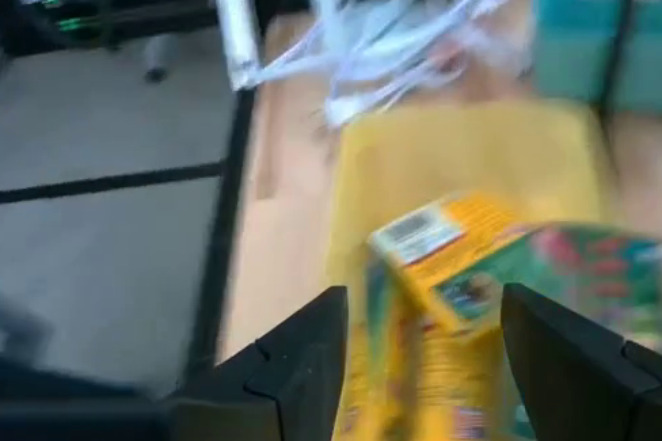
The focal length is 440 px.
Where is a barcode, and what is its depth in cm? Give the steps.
Location: (404, 228)
Opposite edges: (388, 236), (427, 217)
Size in pixels = sqrt((427 - 388)^2 + (236 - 217)^2) = 43 px
Real size ≈ 2.5 cm
Distance from the camera = focal length * real size / size in pixels = 440 * 2.5 / 43 = 25.6 cm
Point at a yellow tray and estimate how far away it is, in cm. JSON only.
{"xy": [513, 148], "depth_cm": 25.2}
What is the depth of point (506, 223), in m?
0.244
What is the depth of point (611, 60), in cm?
27.9
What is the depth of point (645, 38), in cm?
27.4
